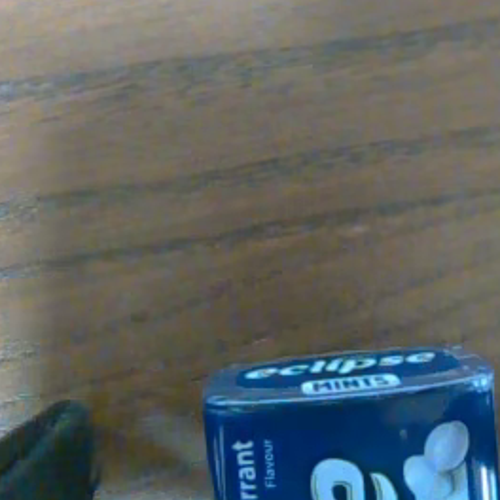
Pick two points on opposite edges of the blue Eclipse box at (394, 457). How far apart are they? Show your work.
Actual size ≈ 3.7 cm
Edge pixels: (209, 457), (497, 457)
Apparent size = 497 − 209 = 288 px
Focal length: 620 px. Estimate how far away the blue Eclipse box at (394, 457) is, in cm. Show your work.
Depth = focal length × actual size ÷ apparent size = 620 × 3.7 ÷ 288 = 8.0 cm
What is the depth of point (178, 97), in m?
0.102
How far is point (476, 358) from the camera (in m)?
0.087
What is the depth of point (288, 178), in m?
0.102
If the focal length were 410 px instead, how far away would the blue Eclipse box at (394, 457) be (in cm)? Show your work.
Depth = focal length × actual size ÷ apparent size = 410 × 3.7 ÷ 288 = 5.3 cm
